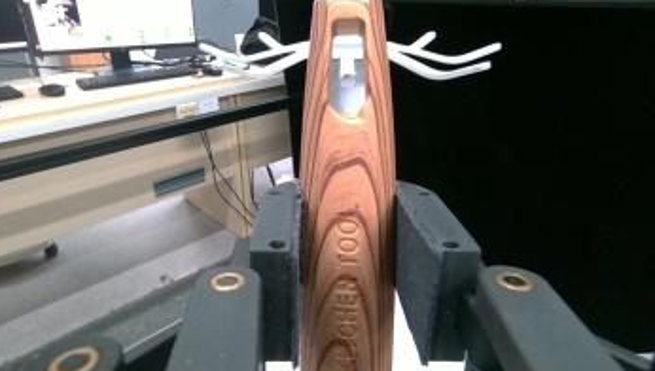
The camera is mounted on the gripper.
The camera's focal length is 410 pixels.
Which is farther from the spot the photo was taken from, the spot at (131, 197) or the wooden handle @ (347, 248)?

The spot at (131, 197)

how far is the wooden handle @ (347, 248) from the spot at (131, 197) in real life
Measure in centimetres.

154.5 centimetres

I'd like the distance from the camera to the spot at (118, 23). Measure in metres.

1.553 metres

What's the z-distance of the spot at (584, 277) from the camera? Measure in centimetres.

114.3 centimetres

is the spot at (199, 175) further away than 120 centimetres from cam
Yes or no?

Yes

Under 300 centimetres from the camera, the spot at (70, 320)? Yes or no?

Yes

